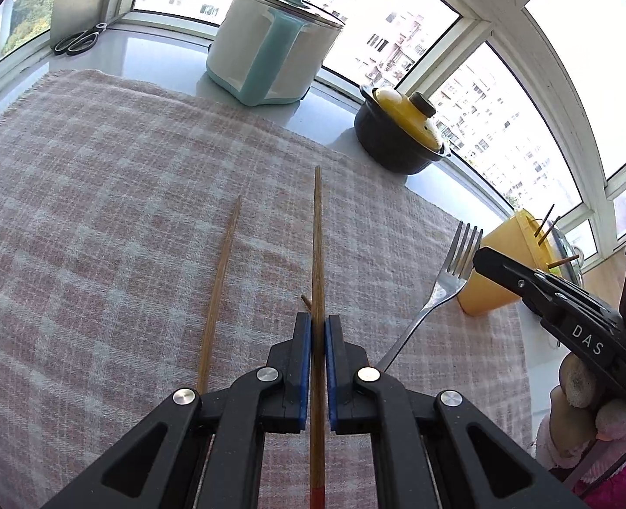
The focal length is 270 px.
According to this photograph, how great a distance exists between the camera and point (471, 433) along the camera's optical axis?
0.169 ft

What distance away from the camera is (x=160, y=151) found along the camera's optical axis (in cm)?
21.7

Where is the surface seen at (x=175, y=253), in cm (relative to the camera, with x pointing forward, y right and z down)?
(18.6, -10.5, -0.1)

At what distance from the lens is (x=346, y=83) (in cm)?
48.2

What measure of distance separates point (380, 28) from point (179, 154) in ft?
1.514

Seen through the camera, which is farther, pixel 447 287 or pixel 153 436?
pixel 447 287

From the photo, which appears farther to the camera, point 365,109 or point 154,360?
point 365,109

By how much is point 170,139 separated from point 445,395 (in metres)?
0.295

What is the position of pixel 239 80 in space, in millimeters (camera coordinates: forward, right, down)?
(288, -97, -226)

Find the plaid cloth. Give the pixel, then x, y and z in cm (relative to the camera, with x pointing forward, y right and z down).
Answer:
[97, 196], at (16.7, -18.0, -4.8)

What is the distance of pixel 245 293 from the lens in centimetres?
20.1

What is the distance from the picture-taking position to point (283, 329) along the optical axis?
0.203 m

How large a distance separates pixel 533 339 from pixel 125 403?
719mm

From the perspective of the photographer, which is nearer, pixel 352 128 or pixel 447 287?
pixel 447 287

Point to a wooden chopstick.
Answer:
(317,240)

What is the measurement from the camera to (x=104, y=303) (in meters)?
0.141

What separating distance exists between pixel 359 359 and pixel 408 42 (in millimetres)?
586

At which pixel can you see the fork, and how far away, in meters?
(445, 279), 0.168 meters

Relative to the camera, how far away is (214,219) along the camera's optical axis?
0.217 m

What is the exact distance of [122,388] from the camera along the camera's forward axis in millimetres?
124
